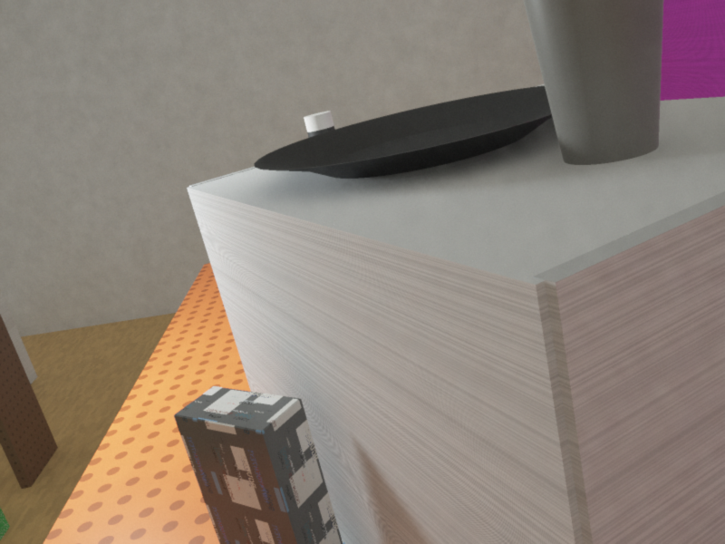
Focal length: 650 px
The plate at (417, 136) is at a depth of 0.54 meters.
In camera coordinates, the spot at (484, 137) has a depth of 0.37 meters.
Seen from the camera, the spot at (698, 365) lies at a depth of 0.23 meters.
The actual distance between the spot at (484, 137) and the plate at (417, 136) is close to 0.17 meters.
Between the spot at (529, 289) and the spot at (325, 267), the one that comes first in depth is the spot at (529, 289).
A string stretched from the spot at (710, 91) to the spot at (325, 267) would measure 0.96 meters.
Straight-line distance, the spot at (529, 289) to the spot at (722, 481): 0.13 meters.
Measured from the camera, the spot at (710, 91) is 1.05 meters away.
